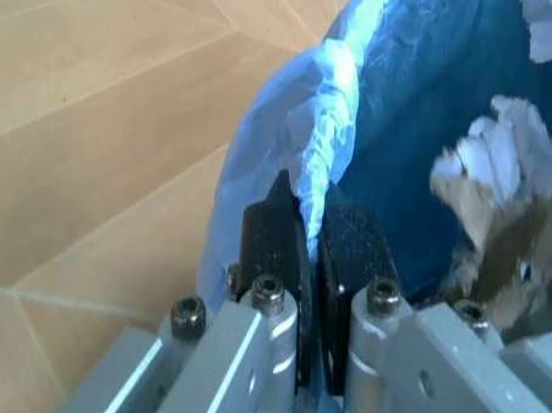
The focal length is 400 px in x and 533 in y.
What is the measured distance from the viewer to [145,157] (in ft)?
1.639

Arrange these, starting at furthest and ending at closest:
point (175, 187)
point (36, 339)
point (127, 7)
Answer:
point (127, 7)
point (175, 187)
point (36, 339)

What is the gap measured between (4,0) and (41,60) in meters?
0.098

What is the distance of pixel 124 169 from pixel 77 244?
92mm

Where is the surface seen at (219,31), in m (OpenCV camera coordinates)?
(-0.093, -0.218, 0.651)

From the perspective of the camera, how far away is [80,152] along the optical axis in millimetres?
473

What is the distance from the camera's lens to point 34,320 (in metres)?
0.384

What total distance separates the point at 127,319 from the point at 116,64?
282 millimetres

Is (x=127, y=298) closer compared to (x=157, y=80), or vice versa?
(x=127, y=298)

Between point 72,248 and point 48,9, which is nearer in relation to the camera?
point 72,248

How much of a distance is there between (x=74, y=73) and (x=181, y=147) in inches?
6.33

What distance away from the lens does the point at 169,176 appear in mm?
500

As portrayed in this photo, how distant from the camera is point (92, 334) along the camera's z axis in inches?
15.61

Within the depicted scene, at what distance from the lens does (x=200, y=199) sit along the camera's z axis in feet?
1.637

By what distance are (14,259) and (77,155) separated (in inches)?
4.55

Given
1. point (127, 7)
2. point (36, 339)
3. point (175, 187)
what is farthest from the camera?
point (127, 7)

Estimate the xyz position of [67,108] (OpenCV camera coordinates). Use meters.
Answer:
(-0.263, -0.093, 0.492)

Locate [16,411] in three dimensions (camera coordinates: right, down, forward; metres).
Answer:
(-0.231, 0.137, 0.350)

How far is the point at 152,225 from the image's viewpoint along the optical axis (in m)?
0.465

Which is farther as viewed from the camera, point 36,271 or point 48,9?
point 48,9

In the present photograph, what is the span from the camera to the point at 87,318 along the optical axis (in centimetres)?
40.0

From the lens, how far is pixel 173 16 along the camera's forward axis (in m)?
0.629

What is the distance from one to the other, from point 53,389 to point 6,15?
15.38 inches
